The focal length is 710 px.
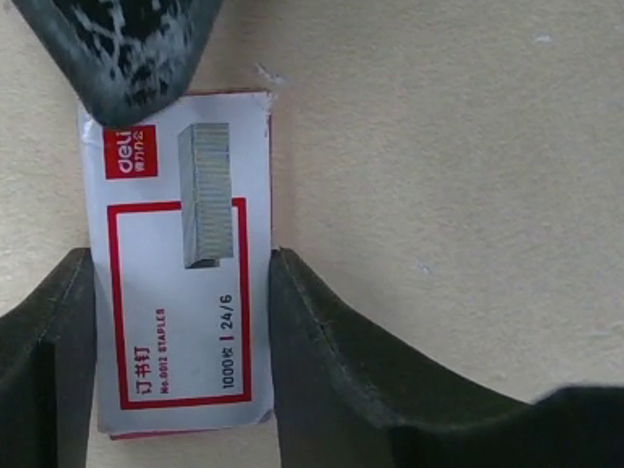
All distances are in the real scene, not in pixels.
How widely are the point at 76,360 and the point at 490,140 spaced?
101mm

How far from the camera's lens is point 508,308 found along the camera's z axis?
17.2 cm

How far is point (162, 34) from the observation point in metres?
0.083

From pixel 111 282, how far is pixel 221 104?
0.042 meters

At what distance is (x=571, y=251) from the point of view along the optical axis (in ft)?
0.562

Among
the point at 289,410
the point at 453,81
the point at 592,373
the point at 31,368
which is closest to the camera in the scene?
the point at 31,368

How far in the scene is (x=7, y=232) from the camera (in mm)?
144

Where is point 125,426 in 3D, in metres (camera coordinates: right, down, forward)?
(-0.039, 0.040, 0.146)

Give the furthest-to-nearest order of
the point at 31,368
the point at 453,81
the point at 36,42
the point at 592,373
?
the point at 592,373
the point at 453,81
the point at 36,42
the point at 31,368

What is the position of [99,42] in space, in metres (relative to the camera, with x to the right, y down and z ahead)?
(-0.025, -0.022, 0.079)

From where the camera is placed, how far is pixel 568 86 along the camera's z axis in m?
0.161

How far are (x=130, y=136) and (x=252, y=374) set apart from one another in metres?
0.056

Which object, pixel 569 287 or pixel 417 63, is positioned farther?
pixel 569 287

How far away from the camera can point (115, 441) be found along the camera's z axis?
16.0 centimetres

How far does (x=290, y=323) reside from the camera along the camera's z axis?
4.25 inches

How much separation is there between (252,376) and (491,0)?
0.094 m

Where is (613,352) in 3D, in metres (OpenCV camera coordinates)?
(0.069, 0.027, 0.180)

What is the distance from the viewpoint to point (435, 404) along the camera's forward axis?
0.074 metres

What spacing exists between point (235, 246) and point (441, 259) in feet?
0.162

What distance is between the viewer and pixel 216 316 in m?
0.144

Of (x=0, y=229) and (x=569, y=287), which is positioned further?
(x=569, y=287)

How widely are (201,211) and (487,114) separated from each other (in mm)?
66

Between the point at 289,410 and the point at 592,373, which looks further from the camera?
the point at 592,373
